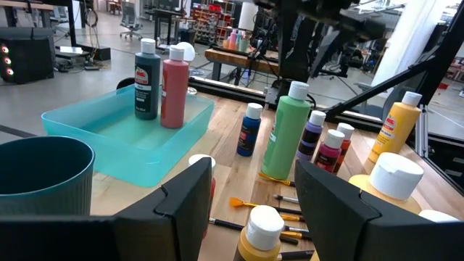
If a function returns true when its first argument is farther from the camera, does `check(the dark teal round cup, the yellow bottle at pixel [404, 112])` return true? -> No.
If the image were flipped only top to bottom, which side of the dark teal round cup would the red bottle at pixel [175, 65] be on, right or left? -> Right.
If this image were projected onto a thin translucent screen, which side of the yellow bottle at pixel [404, 112] would the green bottle at pixel [293, 107] seem to be on, right or left, to someone standing beside the projector? -> Left.
The dark bottle at pixel [147, 59] never gets reached by a sideways scan starting at the image centre if the scan goes which way, left or right? -> Right.
Which edge of the image, left or right, should be trimmed inward to remove the yellow bottle at pixel [404, 112] while keeping the red bottle at pixel [175, 65]? -> Right.
Is the list [the green bottle at pixel [293, 107], the dark bottle at pixel [147, 59]] already sorted by image x from smallest to largest, with x growing rightward? -> No.
